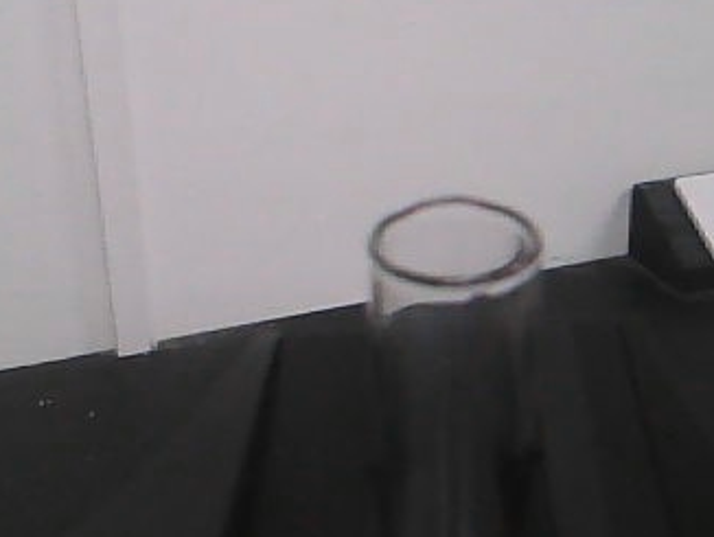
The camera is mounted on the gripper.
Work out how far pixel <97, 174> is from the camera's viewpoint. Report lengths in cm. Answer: 78.8
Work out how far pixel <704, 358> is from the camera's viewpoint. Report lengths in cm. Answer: 80.1
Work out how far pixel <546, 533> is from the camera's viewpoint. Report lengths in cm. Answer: 8.8
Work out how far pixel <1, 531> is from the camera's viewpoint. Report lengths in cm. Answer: 66.5
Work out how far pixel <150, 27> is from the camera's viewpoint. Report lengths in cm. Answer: 75.9
